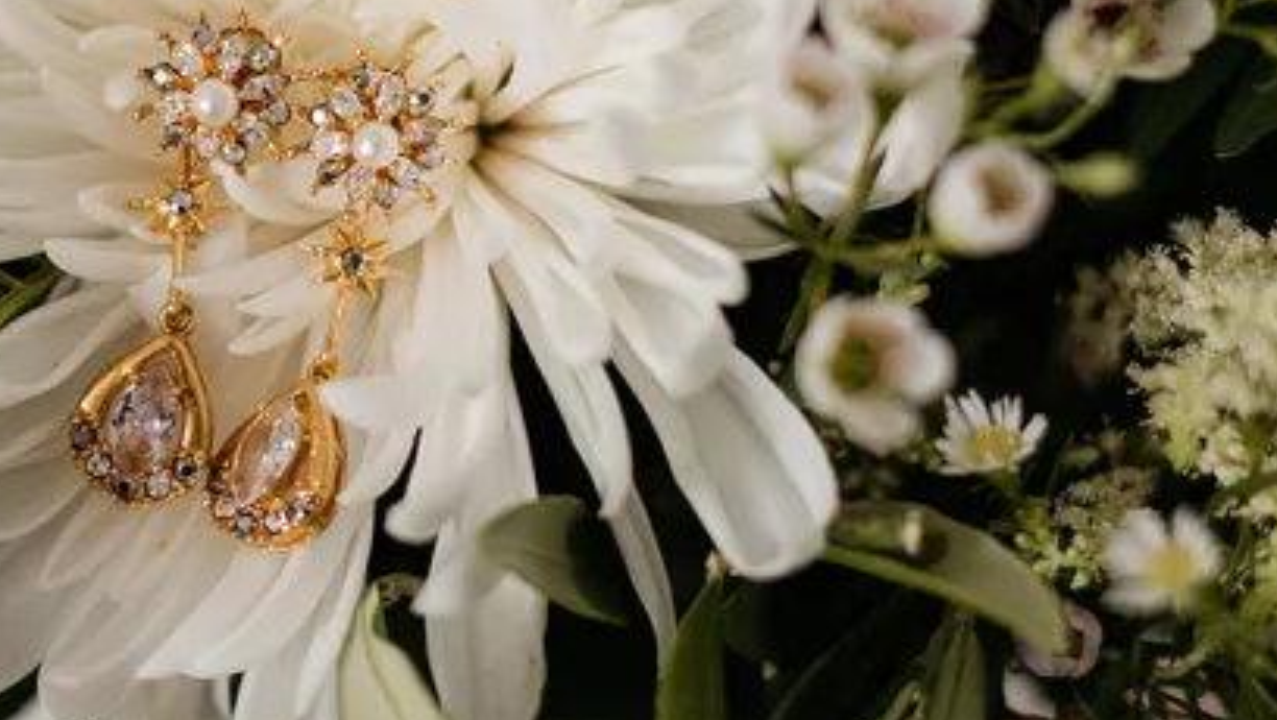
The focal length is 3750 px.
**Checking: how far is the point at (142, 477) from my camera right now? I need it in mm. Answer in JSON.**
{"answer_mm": 288}

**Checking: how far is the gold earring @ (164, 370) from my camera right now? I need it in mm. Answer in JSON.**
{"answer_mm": 288}

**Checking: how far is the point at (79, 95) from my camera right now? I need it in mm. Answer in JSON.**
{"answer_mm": 285}

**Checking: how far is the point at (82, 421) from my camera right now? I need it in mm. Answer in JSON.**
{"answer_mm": 287}

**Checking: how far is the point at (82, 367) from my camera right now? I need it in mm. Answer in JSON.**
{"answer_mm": 291}

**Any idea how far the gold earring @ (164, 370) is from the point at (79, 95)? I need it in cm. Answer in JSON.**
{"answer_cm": 2.2}

